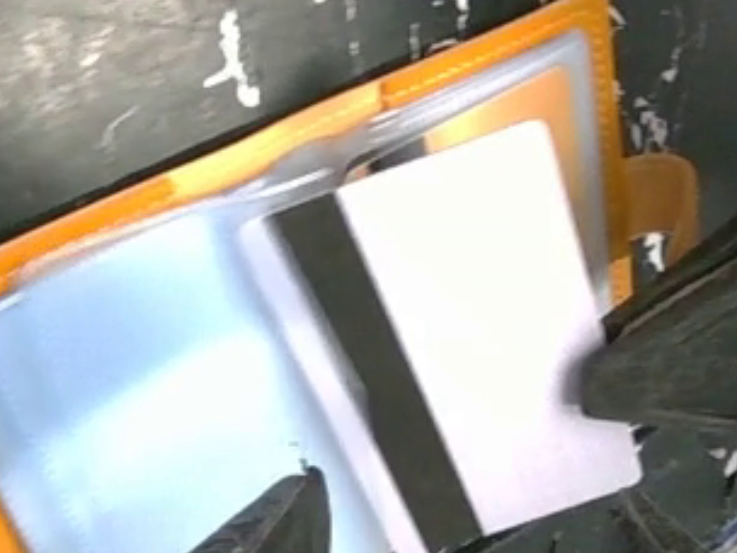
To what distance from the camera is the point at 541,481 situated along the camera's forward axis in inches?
7.87

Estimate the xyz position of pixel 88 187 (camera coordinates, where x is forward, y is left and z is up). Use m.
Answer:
(0.172, 0.044, 0.014)

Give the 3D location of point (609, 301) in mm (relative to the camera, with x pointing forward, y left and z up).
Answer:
(240, -56, -6)

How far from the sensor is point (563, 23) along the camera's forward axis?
215 millimetres

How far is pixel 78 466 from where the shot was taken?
179mm

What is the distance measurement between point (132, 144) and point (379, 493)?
0.268 ft

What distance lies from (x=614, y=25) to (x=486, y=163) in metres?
0.07

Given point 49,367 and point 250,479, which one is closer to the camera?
point 49,367

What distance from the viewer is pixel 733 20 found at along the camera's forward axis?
249 mm

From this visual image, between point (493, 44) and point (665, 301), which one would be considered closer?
point (665, 301)

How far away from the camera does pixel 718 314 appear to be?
0.18 metres

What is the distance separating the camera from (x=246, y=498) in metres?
0.20

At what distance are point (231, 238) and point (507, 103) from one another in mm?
65

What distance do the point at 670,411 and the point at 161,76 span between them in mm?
106

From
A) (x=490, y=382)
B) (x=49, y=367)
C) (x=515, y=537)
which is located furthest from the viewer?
(x=515, y=537)

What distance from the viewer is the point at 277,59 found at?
18.4cm

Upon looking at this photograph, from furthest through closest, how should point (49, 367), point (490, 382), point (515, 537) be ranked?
point (515, 537) → point (490, 382) → point (49, 367)

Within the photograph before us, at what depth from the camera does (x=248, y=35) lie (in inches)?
7.05

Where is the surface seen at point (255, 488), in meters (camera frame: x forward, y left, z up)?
(0.200, 0.021, -0.040)

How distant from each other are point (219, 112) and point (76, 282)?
0.120 ft

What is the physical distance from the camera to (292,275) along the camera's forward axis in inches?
7.21

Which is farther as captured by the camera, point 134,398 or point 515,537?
point 515,537

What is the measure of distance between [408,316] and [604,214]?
7.1cm
